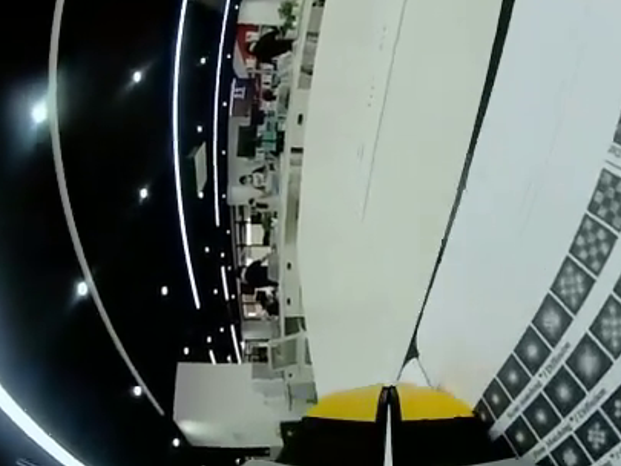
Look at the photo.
in the picture how much farther away the point at (183, 425) is than the point at (473, 37)
(in meters) Return JSON.
Answer:
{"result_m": 3.603}
Which sits in front relative to the camera, the point at (328, 108) or the point at (388, 311)? Return JSON.
Answer:
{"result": "point at (388, 311)"}
What is the distance between the camera and the point at (210, 397)? (in meters) Return JSON.
Answer:
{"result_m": 3.904}
